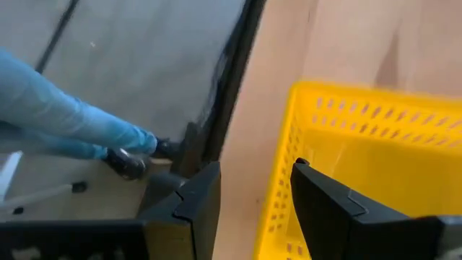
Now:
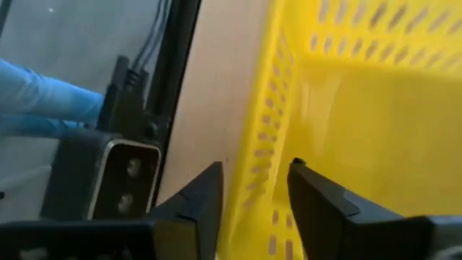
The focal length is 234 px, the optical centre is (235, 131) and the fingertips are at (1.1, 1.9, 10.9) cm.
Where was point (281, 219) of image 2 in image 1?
[294, 249]
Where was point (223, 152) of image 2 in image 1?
[254, 196]
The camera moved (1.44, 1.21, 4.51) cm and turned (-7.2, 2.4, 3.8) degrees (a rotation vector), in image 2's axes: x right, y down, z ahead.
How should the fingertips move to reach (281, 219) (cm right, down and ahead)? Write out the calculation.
Same point in image 1: (294, 249)
Lens distortion: small
Corrected for the turn = (294, 249) rotated by (7.2, -2.4, -3.8) degrees = (287, 210)
Parallax in y = 210 - 219 = -9 px, too small to triangulate
Depth by eye ≈ 12.8 cm
Right of the camera = (x - centre x) * depth / focal length = (281 - 235) * 12.8 / 234 = 2.5 cm
Down from the camera = (y - centre y) * depth / focal length = (219 - 131) * 12.8 / 234 = 4.8 cm
Offset = (right, down, depth) - fingertips = (2.5, 4.8, 12.8) - (1.1, 1.9, 10.9) = (1.4, 2.9, 1.9) cm
If I closed now, would that point be between the fingertips? no
